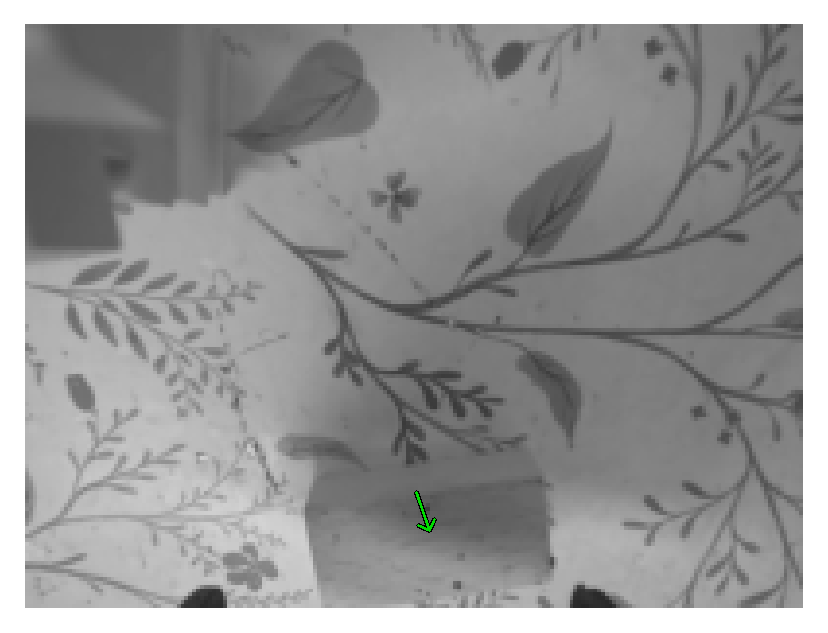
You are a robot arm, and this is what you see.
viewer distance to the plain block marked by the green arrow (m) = 0.110
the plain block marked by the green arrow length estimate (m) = 0.059
